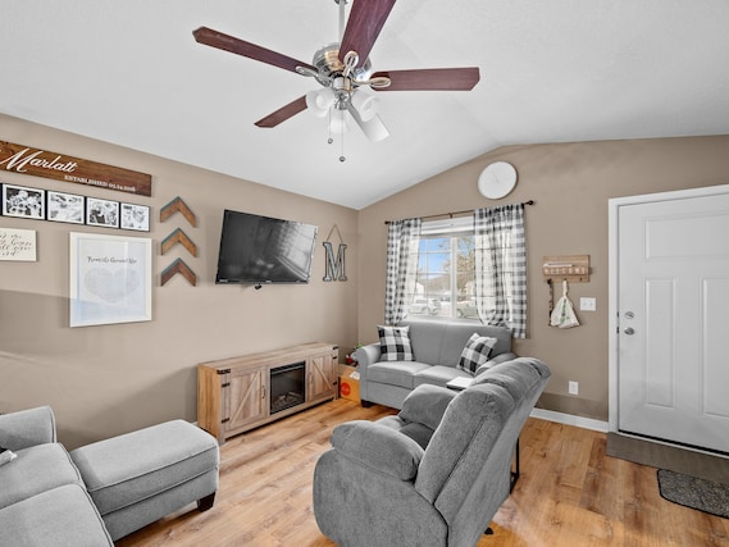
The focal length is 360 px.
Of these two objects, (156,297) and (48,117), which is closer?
(48,117)

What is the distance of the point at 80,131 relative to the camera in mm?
2594

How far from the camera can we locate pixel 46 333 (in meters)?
2.46

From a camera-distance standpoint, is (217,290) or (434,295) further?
(434,295)

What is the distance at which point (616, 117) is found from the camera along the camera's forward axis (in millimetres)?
2810

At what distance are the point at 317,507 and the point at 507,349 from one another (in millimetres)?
2510

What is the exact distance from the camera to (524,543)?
1929 millimetres

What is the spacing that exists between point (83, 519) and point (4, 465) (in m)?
0.74

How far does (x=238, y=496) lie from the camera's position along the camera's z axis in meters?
2.34

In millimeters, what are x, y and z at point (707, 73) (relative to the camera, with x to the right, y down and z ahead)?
(1975, -1150, 2060)

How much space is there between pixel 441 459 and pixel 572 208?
3.04 metres

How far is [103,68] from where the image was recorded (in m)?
2.10

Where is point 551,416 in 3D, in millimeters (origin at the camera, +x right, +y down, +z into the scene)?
(1886, 1446, 3614)

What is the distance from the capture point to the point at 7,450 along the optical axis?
1.80 meters

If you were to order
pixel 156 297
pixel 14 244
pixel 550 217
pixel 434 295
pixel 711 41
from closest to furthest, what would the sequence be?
1. pixel 711 41
2. pixel 14 244
3. pixel 156 297
4. pixel 550 217
5. pixel 434 295

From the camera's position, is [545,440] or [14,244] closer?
[14,244]

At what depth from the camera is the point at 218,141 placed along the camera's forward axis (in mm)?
3010

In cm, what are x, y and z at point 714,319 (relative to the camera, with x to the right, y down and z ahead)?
(281, 37, 288)

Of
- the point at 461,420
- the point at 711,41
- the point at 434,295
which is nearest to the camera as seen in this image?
the point at 461,420

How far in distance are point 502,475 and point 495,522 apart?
0.32 metres

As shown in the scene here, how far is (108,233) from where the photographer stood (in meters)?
2.77

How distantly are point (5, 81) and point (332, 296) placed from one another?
345 cm

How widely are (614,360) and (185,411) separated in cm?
393
